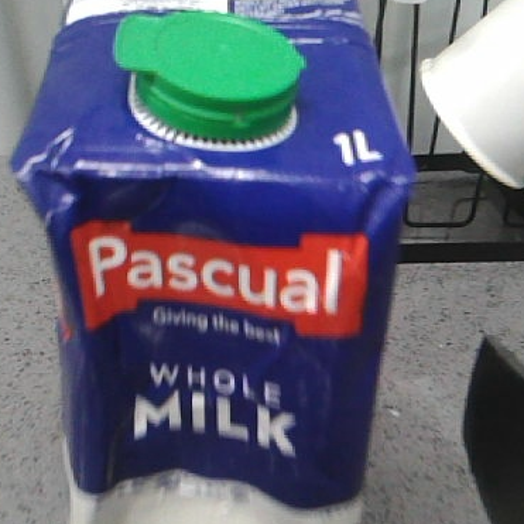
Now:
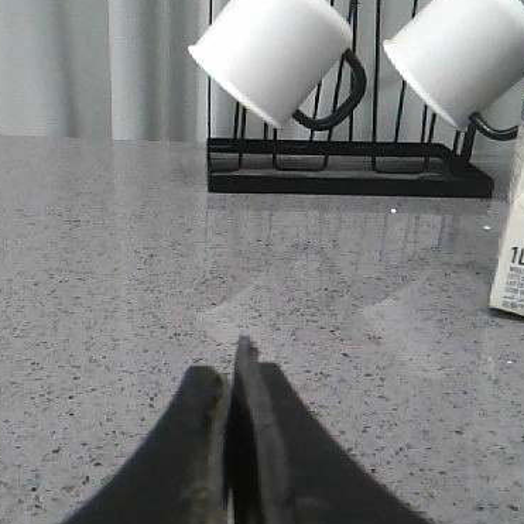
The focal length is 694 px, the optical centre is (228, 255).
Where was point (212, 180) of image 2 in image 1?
hidden
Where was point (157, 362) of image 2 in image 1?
out of view
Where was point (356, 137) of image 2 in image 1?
hidden
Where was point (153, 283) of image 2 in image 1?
hidden
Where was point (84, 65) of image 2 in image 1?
[38, 66]
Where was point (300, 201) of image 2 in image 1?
hidden
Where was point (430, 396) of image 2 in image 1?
out of view
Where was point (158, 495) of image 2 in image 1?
on the gripper
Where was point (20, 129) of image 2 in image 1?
out of view
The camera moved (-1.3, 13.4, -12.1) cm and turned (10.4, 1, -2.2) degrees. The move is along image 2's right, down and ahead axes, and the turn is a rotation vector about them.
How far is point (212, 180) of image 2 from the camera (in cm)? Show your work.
Match in image 1: hidden, so can't triangulate
Depth ≈ 53.7 cm
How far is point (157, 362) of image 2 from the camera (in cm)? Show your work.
Match in image 1: out of view, so can't triangulate
Depth ≈ 30.3 cm
